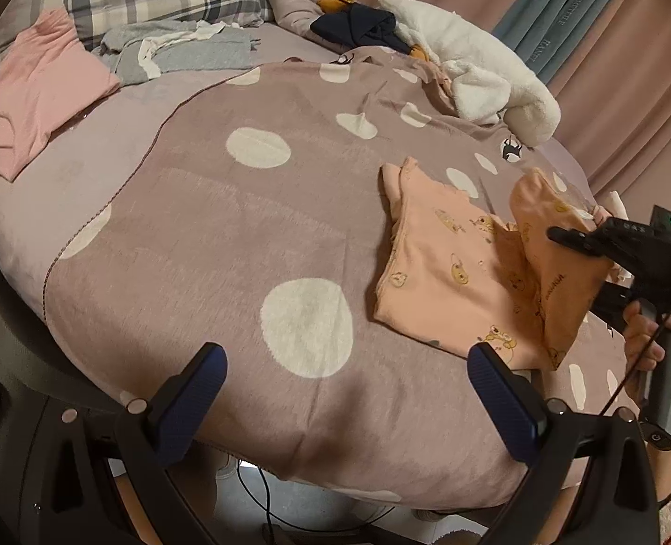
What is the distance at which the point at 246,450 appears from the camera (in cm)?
13.9

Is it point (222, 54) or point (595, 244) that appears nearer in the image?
point (595, 244)

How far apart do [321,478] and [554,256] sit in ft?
0.90

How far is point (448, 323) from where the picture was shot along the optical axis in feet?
0.69

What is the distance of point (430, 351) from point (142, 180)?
0.830ft

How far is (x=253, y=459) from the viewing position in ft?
0.47

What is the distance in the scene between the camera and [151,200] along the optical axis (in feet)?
0.56

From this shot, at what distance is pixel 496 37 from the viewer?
2.704 feet

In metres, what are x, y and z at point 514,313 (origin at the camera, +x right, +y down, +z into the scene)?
(0.174, 0.041, 0.239)

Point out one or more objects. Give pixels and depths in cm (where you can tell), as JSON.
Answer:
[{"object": "mauve blanket", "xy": [171, 238], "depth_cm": 16.4}, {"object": "peach baby garment", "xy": [442, 275], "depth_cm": 21.4}, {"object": "pink folded garment", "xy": [40, 93]}]

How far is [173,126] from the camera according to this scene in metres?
0.22

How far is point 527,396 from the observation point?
0.220ft

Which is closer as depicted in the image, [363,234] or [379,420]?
[379,420]

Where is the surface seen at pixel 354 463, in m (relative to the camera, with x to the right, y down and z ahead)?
(0.011, 0.121, 0.152)

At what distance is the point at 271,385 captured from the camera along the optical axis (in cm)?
14.8

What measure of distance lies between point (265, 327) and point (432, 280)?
0.424 feet

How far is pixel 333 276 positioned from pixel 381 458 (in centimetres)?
12.8
